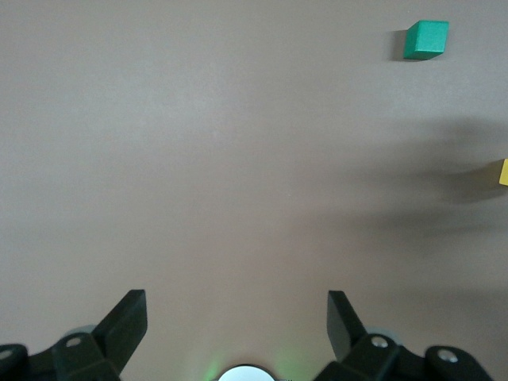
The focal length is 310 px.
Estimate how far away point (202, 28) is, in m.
0.575
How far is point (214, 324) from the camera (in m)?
0.694
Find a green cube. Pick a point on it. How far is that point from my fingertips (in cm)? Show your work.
Where the fingertips would meet: pixel (237, 310), depth ≈ 16.4 cm
Green cube: pixel (425, 37), depth ≈ 51.5 cm
Forward = object depth − fingertip depth = 51.5 − 16.4 = 35.1 cm
Right of the fingertips ≈ 29.7 cm
Down from the fingertips ≈ -32.6 cm
Distance = √(forward² + right² + down²) = √(35.1² + 29.7² + (-32.6)²) = 56.4 cm
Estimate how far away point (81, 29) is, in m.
0.587
